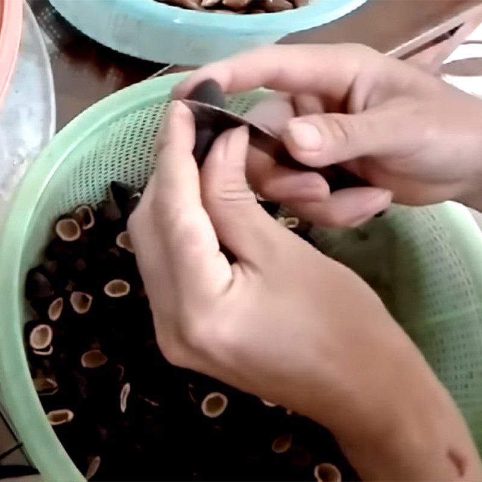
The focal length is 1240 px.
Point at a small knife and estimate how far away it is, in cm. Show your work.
Position in the image: (258, 140)
Edges: (182, 100), (367, 185)
Apparent span = √((367 − 182)² + (185 − 100)²) = 204 px
Actual span ≈ 8.5 cm
Distance from the camera = focal length × actual span / apparent span = 1240 × 8.5 / 204 = 51.7 cm
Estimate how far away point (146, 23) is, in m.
0.664
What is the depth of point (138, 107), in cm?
62.2
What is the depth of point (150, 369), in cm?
61.2
